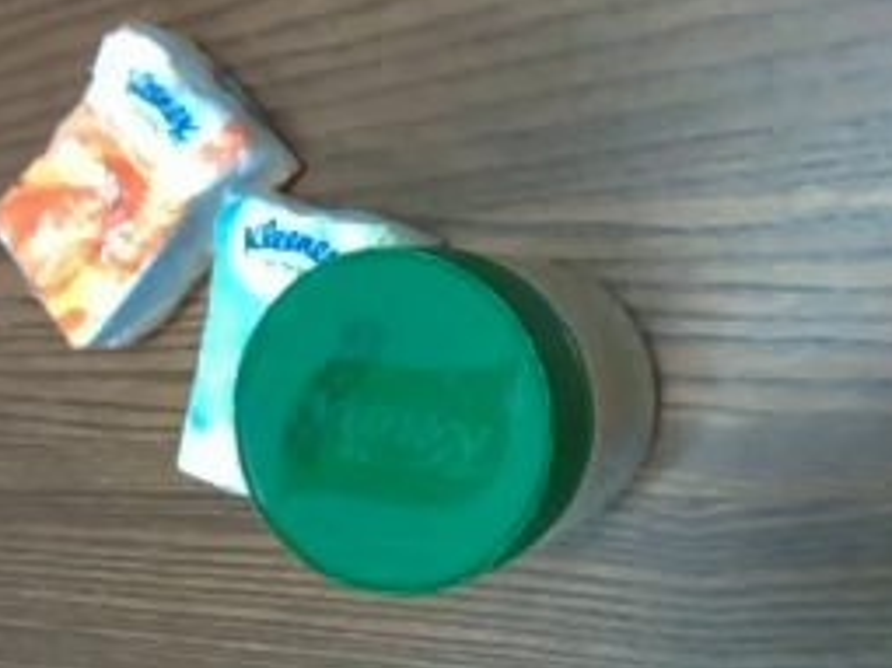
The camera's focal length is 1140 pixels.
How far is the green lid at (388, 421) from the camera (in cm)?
22.3
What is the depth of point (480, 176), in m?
0.289
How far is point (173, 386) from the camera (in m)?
0.323
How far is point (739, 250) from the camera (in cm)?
27.0
